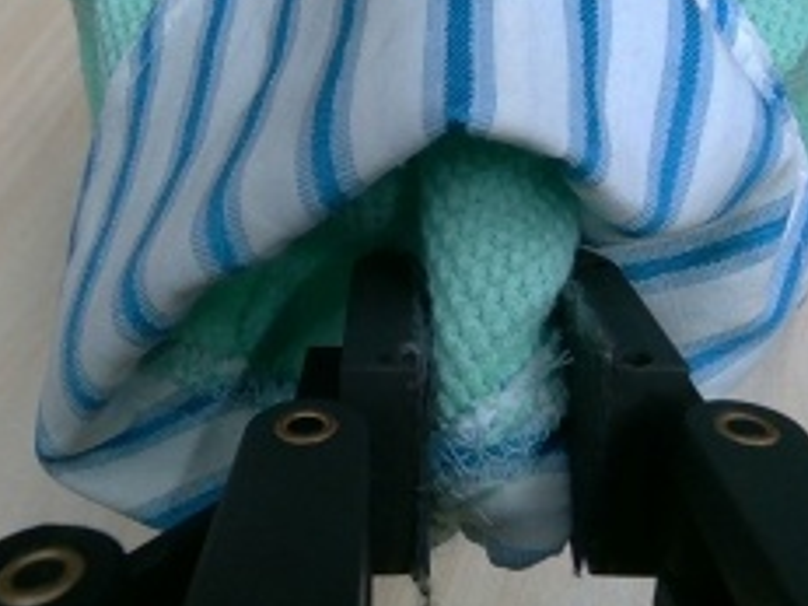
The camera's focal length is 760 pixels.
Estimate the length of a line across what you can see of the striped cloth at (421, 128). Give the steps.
Physical span ~ 8.8 cm
Edge pixels: (74, 221), (761, 39)
Apparent span = sqrt((761 - 74)**2 + (221 - 39)**2) = 711 px
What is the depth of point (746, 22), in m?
0.092
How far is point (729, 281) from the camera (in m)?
0.097
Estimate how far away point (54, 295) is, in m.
0.188
